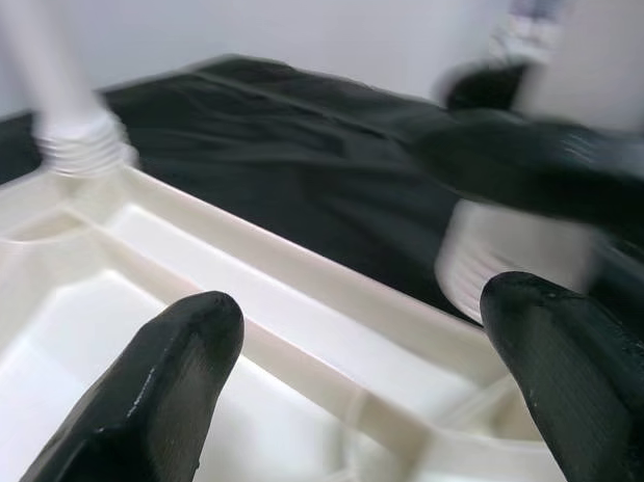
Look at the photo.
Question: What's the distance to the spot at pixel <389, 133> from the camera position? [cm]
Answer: 41.9 cm

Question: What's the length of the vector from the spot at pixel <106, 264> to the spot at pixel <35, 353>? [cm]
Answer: 6.8 cm

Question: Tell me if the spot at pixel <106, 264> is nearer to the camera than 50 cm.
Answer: yes

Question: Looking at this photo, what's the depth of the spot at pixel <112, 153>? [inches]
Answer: 11.9 in

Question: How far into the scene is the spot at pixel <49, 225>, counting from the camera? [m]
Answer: 0.283 m

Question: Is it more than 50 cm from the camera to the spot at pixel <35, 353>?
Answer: no

